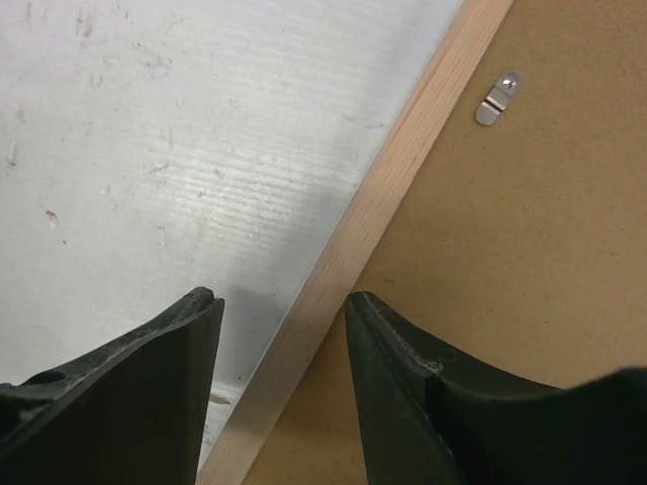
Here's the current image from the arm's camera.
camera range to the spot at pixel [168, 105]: 6.5 in
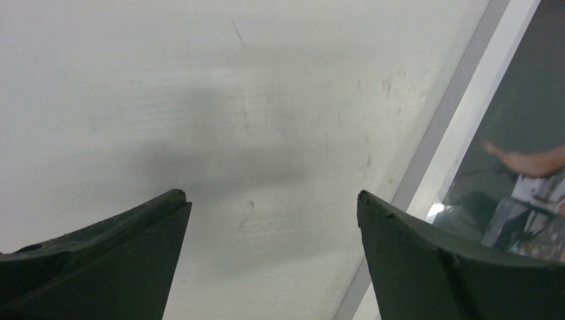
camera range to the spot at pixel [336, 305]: 9.4 in
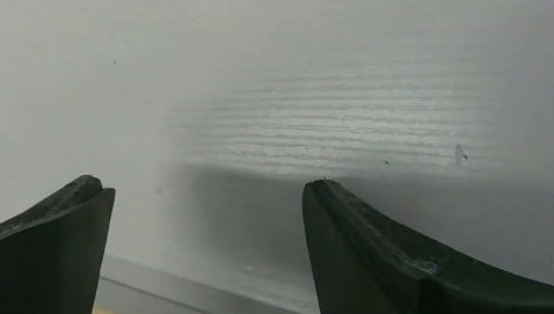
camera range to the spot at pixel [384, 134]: 5.8 in
